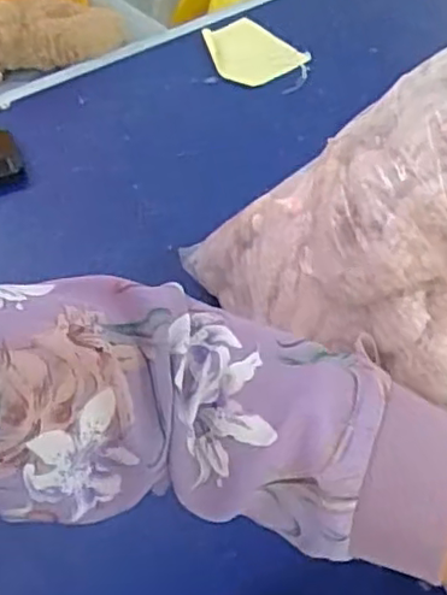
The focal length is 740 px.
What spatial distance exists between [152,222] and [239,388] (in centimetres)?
37.2

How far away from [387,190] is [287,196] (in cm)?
10.7

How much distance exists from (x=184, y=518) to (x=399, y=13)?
62.3 cm

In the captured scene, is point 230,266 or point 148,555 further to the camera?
point 230,266

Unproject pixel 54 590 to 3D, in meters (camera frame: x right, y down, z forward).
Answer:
(-0.096, 0.168, 0.427)

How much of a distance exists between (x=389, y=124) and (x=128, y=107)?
1.338 feet

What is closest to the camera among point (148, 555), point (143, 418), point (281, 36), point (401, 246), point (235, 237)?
point (143, 418)

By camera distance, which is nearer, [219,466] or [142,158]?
[219,466]

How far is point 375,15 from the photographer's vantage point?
83.0cm

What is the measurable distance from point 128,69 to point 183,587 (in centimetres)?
55.6

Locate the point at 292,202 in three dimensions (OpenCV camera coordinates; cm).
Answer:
(4.2, -5.8, 45.4)

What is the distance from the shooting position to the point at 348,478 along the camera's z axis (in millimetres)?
294

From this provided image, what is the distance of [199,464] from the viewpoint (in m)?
0.328

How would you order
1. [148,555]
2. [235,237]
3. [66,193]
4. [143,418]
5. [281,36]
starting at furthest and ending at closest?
[281,36], [66,193], [235,237], [148,555], [143,418]

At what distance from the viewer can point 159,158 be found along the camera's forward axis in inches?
27.75

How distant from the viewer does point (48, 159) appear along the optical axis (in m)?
0.710

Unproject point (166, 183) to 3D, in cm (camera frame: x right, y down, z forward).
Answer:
(-5.2, -10.5, 68.4)

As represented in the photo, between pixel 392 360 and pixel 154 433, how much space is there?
0.128m

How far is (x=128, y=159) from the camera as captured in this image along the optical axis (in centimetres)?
70.5

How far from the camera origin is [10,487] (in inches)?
11.10

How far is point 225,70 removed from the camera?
0.781 metres

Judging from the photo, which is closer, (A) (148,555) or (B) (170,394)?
(B) (170,394)

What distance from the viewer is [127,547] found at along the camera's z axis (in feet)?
1.441
